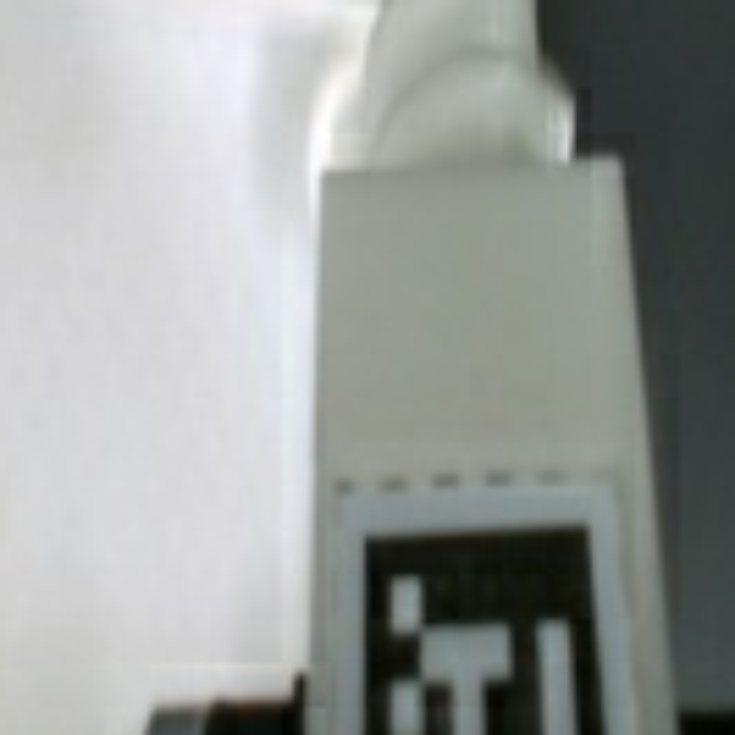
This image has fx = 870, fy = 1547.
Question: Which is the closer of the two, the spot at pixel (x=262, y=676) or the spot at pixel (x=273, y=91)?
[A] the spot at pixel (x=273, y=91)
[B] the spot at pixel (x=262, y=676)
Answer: [A]

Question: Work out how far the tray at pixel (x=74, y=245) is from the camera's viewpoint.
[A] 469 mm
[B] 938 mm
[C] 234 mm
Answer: [C]

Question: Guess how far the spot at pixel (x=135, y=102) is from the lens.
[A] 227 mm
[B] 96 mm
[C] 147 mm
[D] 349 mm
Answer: [A]

